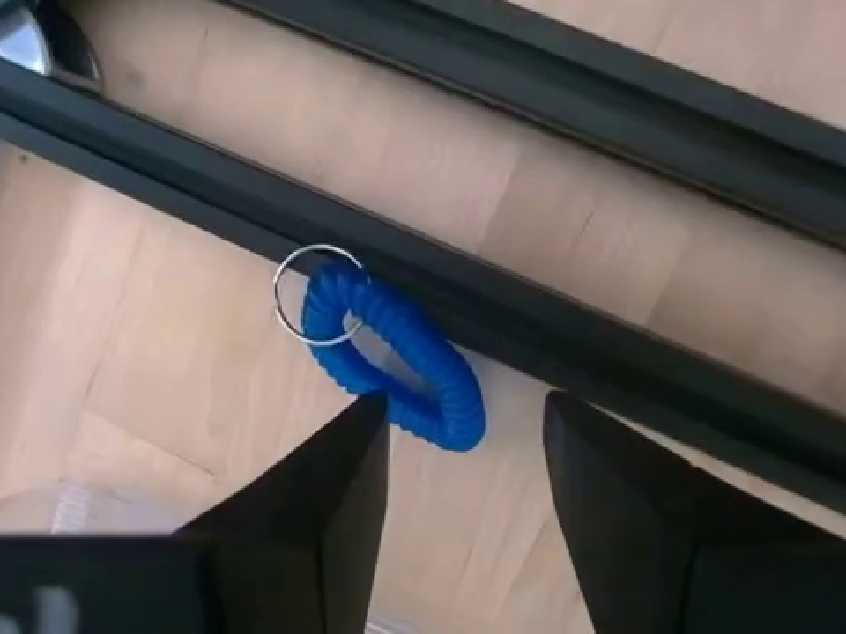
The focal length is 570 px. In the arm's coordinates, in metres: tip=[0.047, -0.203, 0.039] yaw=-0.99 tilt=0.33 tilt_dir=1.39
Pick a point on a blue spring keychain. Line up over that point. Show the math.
Blue spring keychain: at (446, 420)
Where the gripper would land: (505, 368)
Gap right in the picture ≈ -0.013 m
Gap up in the picture ≈ -0.012 m
Picture right, in the arm's axes = (cos(yaw), sin(yaw)) = (cos(-0.99), sin(-0.99)) = (0.549, -0.836)
Picture up, in the arm's axes = (-sin(yaw), cos(yaw)) = (0.836, 0.549)
Move = gap right × picture right + gap up × picture up = -0.013 × (0.549, -0.836) + (-0.012) × (0.836, 0.549) = (-0.017, 0.004) m
Goal = tip + move = (0.047, -0.203) + (-0.017, 0.004) = (0.030, -0.199) m
Length of the move = √((-0.017)² + 0.004²) = 0.017 m
Already lined up (within 0.02 m)? 0.017 < 0.02, so yes
